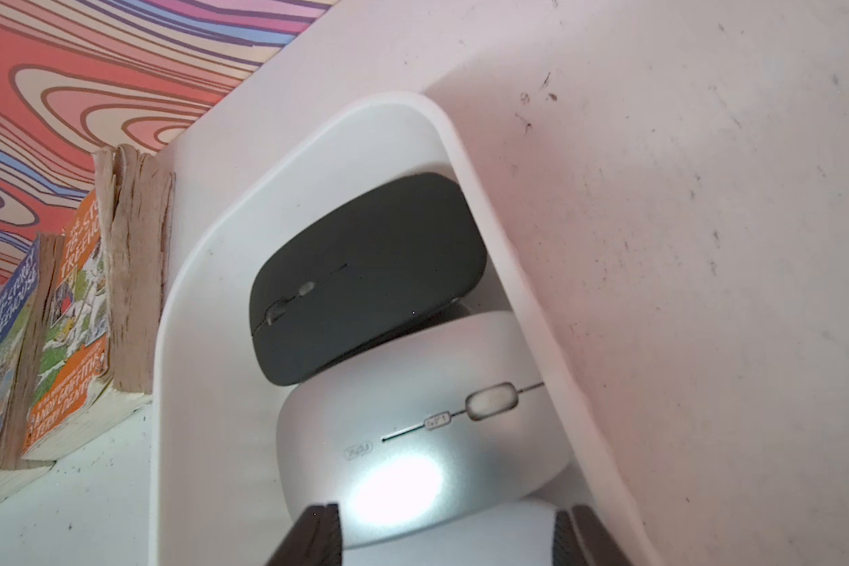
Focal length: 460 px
- Where's the black mouse located at (388, 259) relative to the claw, left or right?
- left
- Where's the silver mouse located at (420, 435) relative to the claw, left or right?
- left
- How far must you still advance to be level with the black mouse located at (388, 259)?
- 3.9 inches
- How far up or down in the gripper frame must the TCP shift to be aligned with the black mouse located at (388, 259)?
- up: 0.5 inches
